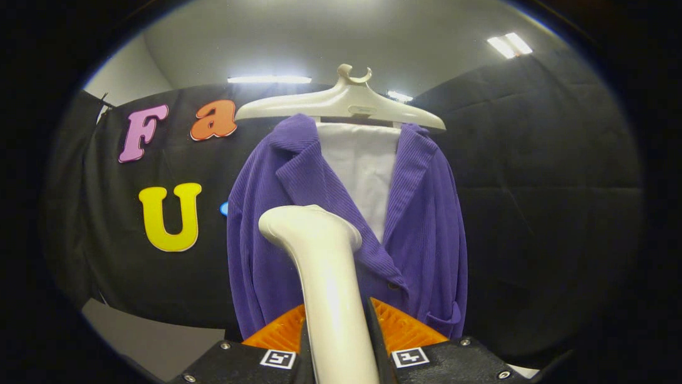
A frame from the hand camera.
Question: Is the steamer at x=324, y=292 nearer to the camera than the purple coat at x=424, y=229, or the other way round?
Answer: steamer

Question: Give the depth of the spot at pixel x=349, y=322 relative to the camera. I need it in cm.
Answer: 8.9

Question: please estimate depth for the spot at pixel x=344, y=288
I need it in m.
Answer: 0.109

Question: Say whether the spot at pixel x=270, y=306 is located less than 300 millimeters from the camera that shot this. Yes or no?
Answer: yes

